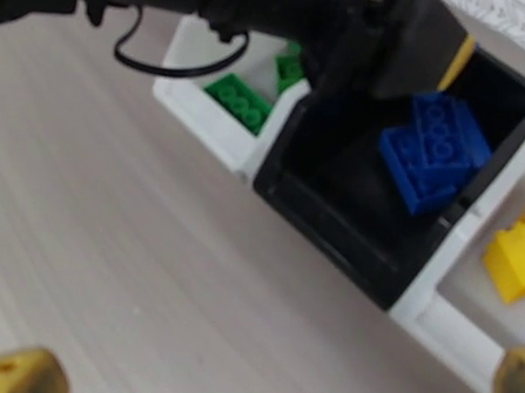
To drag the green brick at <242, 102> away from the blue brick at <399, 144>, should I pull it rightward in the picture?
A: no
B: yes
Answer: A
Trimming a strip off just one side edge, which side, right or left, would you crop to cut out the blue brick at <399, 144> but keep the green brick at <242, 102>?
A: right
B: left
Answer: A
